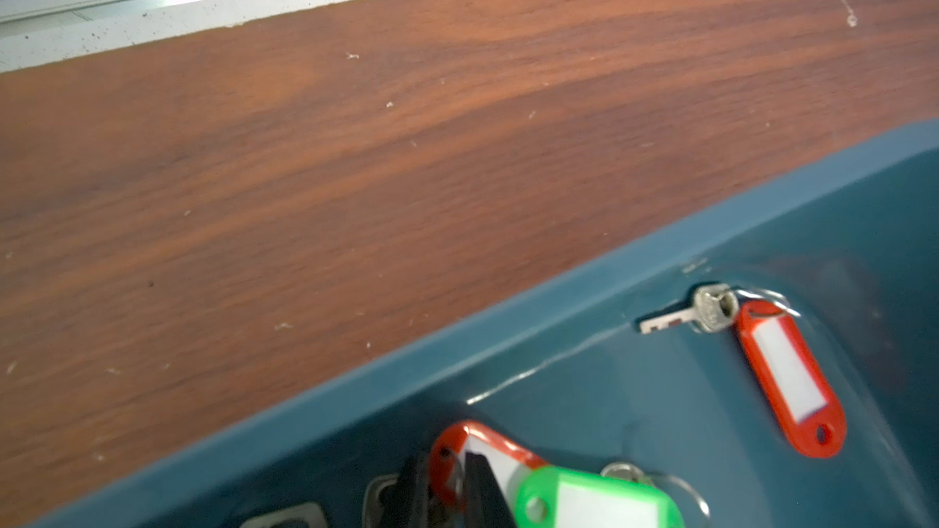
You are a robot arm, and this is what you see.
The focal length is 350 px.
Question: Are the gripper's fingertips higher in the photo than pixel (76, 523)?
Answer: Yes.

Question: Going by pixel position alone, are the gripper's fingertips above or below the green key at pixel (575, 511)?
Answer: The gripper's fingertips appear above the green key at pixel (575, 511) in the picture.

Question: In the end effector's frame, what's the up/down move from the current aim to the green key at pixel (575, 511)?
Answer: 0.8 centimeters down.

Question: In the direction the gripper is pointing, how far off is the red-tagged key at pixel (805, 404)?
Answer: Estimated 1.6 centimeters.

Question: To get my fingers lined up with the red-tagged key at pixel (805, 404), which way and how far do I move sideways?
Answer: About 11.4 centimeters right.

